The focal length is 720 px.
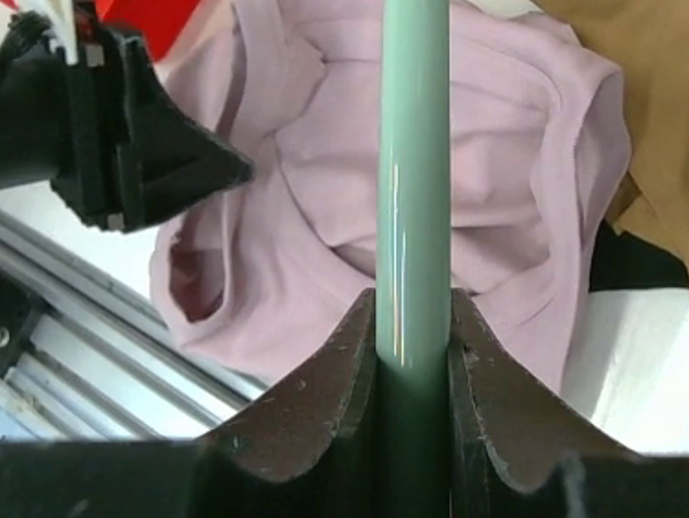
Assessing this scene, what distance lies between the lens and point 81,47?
0.318 metres

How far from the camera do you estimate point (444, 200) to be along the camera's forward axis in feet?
0.362

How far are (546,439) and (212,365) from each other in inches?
16.86

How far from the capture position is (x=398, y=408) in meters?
0.103

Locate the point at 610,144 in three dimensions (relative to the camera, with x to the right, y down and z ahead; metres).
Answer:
(0.126, -0.054, 0.326)

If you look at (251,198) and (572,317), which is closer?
(572,317)

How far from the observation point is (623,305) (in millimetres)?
368

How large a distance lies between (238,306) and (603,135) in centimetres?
24.7

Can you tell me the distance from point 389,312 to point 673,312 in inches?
11.69

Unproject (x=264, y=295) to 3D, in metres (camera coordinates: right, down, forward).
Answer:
(-0.048, 0.022, 0.456)

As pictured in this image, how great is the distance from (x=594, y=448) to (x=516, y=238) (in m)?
0.313

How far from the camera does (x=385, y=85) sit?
115 millimetres

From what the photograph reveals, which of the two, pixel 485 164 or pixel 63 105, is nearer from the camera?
pixel 63 105

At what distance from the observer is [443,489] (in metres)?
0.100

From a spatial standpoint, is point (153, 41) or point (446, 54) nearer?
point (446, 54)

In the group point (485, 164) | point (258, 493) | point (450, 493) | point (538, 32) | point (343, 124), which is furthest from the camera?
point (343, 124)

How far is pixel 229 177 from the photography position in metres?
0.407

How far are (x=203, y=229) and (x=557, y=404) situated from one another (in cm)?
40.5

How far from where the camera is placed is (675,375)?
351 mm

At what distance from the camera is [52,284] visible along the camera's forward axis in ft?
1.837

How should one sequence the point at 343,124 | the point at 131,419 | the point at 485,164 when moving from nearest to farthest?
the point at 485,164 → the point at 343,124 → the point at 131,419

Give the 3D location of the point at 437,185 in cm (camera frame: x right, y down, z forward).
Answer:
(1.4, -1.1, 11.0)

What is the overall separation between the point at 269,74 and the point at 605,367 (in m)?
0.255
